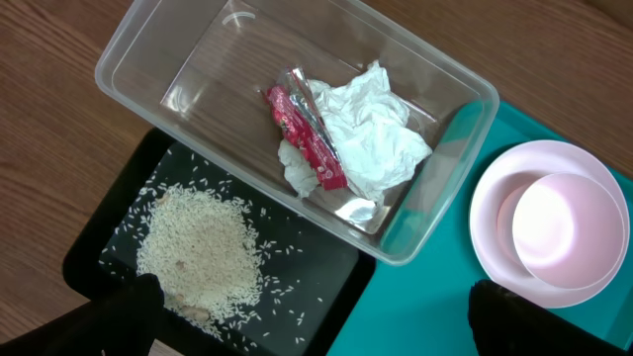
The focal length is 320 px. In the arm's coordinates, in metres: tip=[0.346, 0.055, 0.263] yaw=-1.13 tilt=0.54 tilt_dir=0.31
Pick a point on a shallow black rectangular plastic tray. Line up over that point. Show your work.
Shallow black rectangular plastic tray: pixel (326, 272)
Where the gripper would land: (298, 227)
Offset right in the image ≈ 0.032 m
Offset up in the image ≈ -0.050 m
Image right, in the arm's axes = (cos(yaw), sin(yaw)) = (cos(-1.13), sin(-1.13)) = (0.427, -0.904)
Image up, in the arm's axes = (-sin(yaw), cos(yaw)) = (0.904, 0.427)
Move = offset right × image right + offset up × image up = 0.032 × (0.427, -0.904) + (-0.050) × (0.904, 0.427) = (-0.032, -0.050) m
Target = tip + move = (0.346, 0.055) + (-0.032, -0.050) = (0.314, 0.005) m
Distance to move = √((-0.032)² + (-0.050)²) = 0.059 m
Already lined up (within 0.02 m)? 0.059 ≥ 0.02, so no
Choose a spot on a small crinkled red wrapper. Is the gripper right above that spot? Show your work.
Small crinkled red wrapper: pixel (306, 138)
Where the gripper would land: (298, 227)
Offset right in the image ≈ 0.006 m
Offset up in the image ≈ 0.091 m
Image right, in the arm's axes = (cos(yaw), sin(yaw)) = (cos(-1.13), sin(-1.13)) = (0.427, -0.904)
Image up, in the arm's axes = (-sin(yaw), cos(yaw)) = (0.904, 0.427)
Move = offset right × image right + offset up × image up = 0.006 × (0.427, -0.904) + 0.091 × (0.904, 0.427) = (0.085, 0.033) m
Target = tip + move = (0.346, 0.055) + (0.085, 0.033) = (0.431, 0.088) m
Distance to move = √(0.085² + 0.033²) = 0.091 m
Lined up (within 0.02 m)? 0.091 ≥ 0.02, so no
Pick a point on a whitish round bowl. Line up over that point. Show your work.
Whitish round bowl: pixel (559, 227)
Where the gripper would land: (298, 227)
Offset right in the image ≈ 0.304 m
Offset up in the image ≈ 0.000 m
Image right, in the arm's axes = (cos(yaw), sin(yaw)) = (cos(-1.13), sin(-1.13)) = (0.427, -0.904)
Image up, in the arm's axes = (-sin(yaw), cos(yaw)) = (0.904, 0.427)
Move = offset right × image right + offset up × image up = 0.304 × (0.427, -0.904) + 0.000 × (0.904, 0.427) = (0.130, -0.275) m
Target = tip + move = (0.346, 0.055) + (0.130, -0.275) = (0.476, -0.220) m
Distance to move = √(0.130² + (-0.275)²) = 0.304 m
Already lined up (within 0.02 m)? 0.304 ≥ 0.02, so no
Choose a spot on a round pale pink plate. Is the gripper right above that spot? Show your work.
Round pale pink plate: pixel (490, 188)
Where the gripper would land: (298, 227)
Offset right in the image ≈ 0.218 m
Offset up in the image ≈ 0.045 m
Image right, in the arm's axes = (cos(yaw), sin(yaw)) = (cos(-1.13), sin(-1.13)) = (0.427, -0.904)
Image up, in the arm's axes = (-sin(yaw), cos(yaw)) = (0.904, 0.427)
Move = offset right × image right + offset up × image up = 0.218 × (0.427, -0.904) + 0.045 × (0.904, 0.427) = (0.134, -0.178) m
Target = tip + move = (0.346, 0.055) + (0.134, -0.178) = (0.480, -0.123) m
Distance to move = √(0.134² + (-0.178)²) = 0.223 m
Lined up (within 0.02 m)? 0.223 ≥ 0.02, so no
